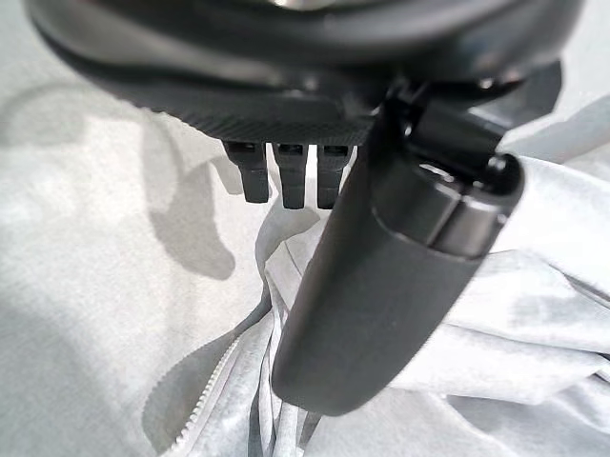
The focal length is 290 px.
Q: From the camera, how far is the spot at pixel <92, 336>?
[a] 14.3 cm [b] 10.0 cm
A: a
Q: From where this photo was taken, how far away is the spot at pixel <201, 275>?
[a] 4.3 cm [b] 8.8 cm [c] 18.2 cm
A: c
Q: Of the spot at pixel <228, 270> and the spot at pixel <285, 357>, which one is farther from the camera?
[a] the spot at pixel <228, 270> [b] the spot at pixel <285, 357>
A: a
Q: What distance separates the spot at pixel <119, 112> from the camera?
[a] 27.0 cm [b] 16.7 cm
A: b
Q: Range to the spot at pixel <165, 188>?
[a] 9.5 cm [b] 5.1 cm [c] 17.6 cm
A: c
